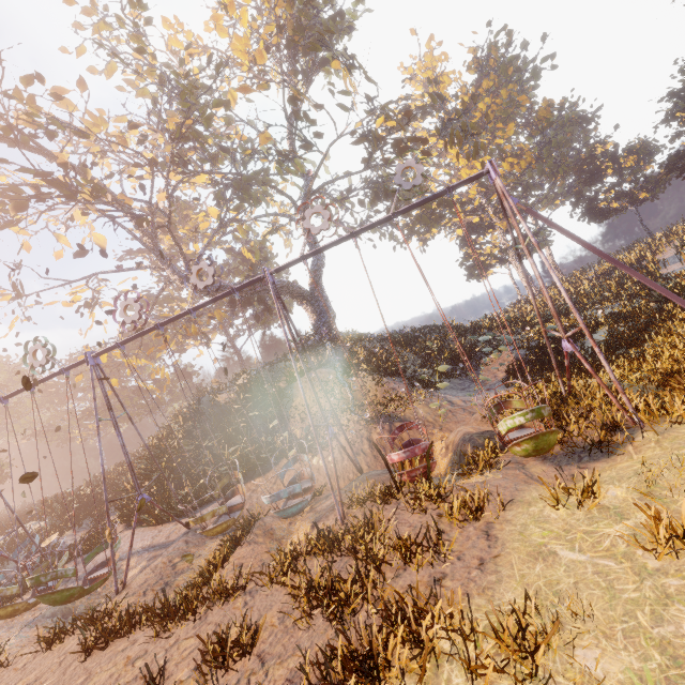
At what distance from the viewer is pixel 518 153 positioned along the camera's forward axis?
36.2 metres

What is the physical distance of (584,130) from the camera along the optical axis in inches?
1524

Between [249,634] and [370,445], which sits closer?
[249,634]

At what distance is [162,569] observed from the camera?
8969 millimetres

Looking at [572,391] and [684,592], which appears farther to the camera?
[572,391]

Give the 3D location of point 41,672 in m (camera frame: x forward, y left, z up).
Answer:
(6.17, 5.43, -5.95)

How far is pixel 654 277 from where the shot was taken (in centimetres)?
2114

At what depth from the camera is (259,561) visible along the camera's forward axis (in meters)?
7.61

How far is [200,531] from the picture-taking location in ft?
30.5

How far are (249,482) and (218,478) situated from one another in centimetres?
125

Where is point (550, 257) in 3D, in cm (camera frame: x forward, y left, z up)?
(4528, -2752, 1125)

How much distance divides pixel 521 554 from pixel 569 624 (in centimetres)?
113

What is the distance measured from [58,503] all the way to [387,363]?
21.5 metres

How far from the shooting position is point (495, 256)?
39.8 metres

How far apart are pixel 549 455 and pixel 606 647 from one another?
15.3 ft

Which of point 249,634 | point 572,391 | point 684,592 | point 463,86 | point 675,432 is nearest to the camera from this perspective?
point 684,592

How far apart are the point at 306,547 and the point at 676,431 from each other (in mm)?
6818

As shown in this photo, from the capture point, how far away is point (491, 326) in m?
22.6

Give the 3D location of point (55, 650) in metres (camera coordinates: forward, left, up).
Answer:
(6.77, 5.68, -6.08)

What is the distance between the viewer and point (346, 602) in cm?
455

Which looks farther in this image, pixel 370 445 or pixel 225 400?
pixel 225 400

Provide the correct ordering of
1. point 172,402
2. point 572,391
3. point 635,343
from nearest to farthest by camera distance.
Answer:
point 572,391 < point 635,343 < point 172,402

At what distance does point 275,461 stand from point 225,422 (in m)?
3.51
